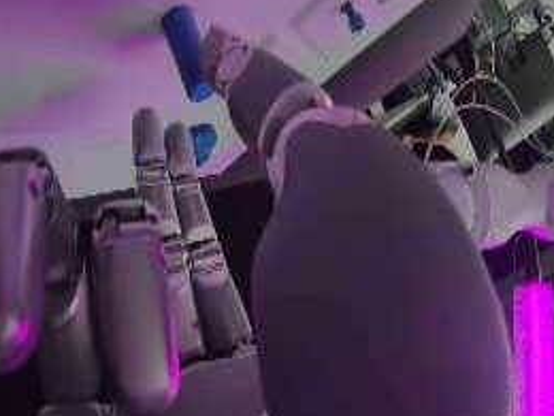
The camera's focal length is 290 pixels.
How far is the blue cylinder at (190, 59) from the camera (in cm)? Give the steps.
Real size ≈ 4.1 cm
Edges: (174, 10), (203, 99)
Size in the image = √((203 − 174)² + (99 − 10)²) = 94 px
Distance from the camera = focal length × real size / size in the image = 290 × 4.1 / 94 = 12.6 cm
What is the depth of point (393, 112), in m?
1.563
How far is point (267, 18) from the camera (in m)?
0.184
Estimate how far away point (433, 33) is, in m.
0.429
